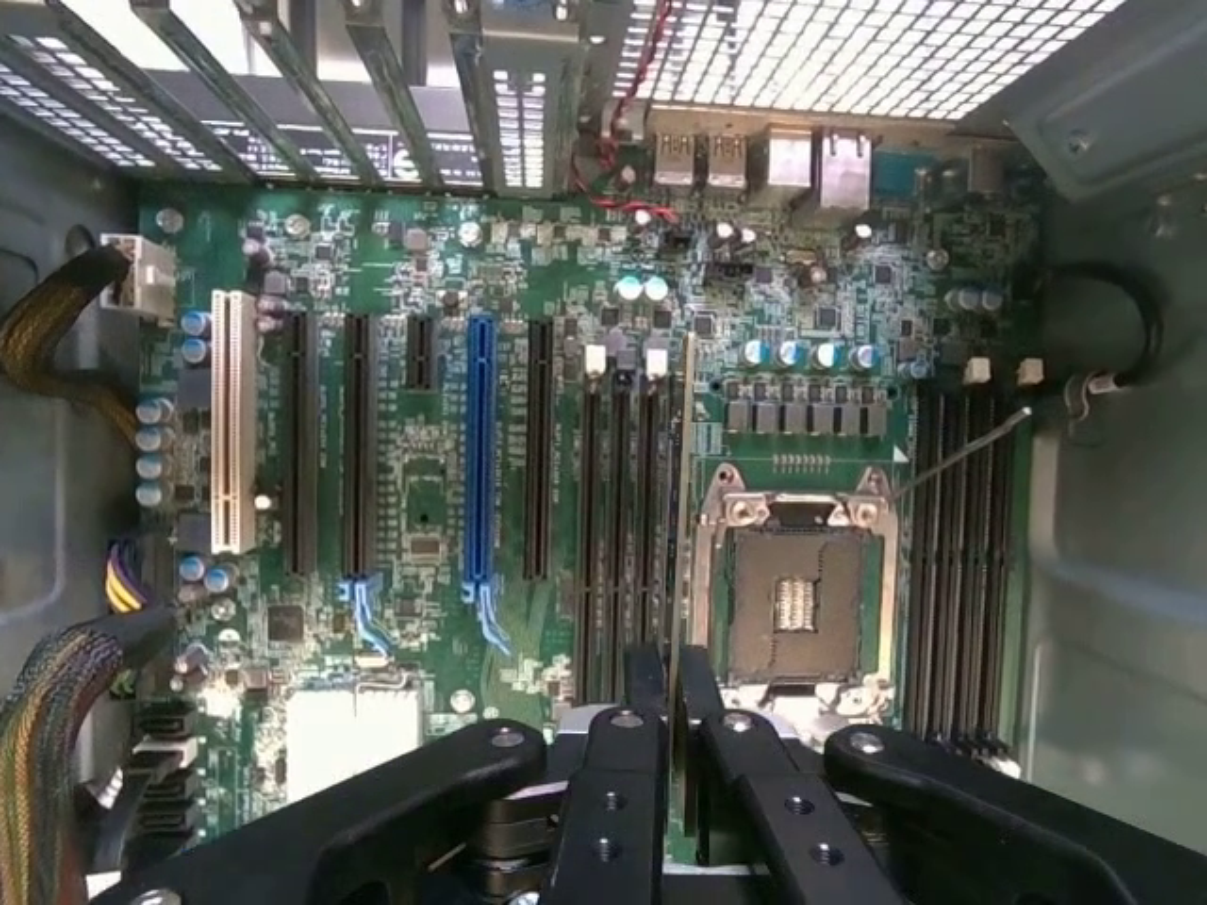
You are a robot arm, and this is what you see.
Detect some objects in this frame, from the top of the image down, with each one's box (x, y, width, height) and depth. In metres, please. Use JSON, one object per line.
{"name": "red wire", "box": [571, 0, 106, 222], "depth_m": 0.238}
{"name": "green motherboard", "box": [141, 153, 896, 682], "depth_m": 0.258}
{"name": "braided cable bundle", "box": [0, 245, 138, 198], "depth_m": 0.181}
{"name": "black cable", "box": [1049, 262, 117, 126], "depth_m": 0.229}
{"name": "braided cable bundle", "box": [0, 624, 123, 281], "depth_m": 0.175}
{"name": "black cable", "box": [91, 750, 92, 123], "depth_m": 0.233}

